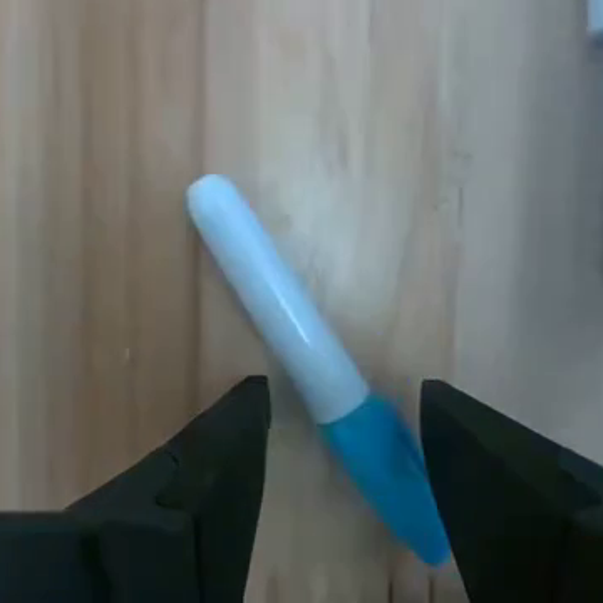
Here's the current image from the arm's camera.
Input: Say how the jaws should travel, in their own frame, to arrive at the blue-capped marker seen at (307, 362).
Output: Left by 0.007 metres, then up by 0.009 metres, then back by 0.004 metres.
